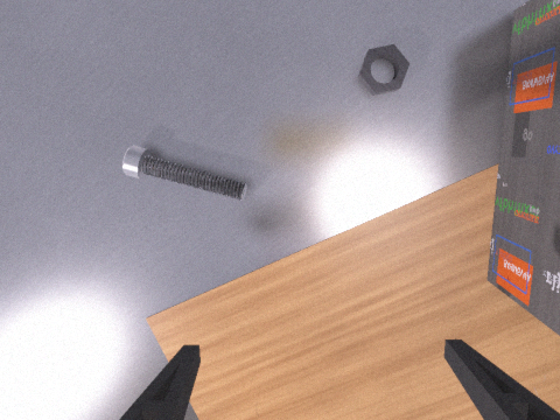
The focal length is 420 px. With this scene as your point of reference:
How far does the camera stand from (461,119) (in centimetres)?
16.3

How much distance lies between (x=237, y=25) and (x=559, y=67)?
0.112 m

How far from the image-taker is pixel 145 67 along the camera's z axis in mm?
169

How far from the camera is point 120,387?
19.2cm

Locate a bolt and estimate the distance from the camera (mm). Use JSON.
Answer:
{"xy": [170, 170], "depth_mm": 165}

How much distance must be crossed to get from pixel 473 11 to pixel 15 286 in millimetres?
223

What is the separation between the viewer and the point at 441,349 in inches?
6.97

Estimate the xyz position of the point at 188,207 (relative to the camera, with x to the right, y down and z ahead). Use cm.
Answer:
(-3.9, -0.1, 17.6)

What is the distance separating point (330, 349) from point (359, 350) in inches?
0.49

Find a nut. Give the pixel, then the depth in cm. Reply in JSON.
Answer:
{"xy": [393, 60], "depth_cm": 15.6}

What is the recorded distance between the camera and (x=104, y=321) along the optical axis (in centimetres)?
18.7

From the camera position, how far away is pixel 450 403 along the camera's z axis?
18.0cm

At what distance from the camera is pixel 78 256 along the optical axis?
0.183m

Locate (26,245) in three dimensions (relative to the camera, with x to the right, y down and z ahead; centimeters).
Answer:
(-11.2, 1.6, 18.4)

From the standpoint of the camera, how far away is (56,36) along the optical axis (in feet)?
0.556
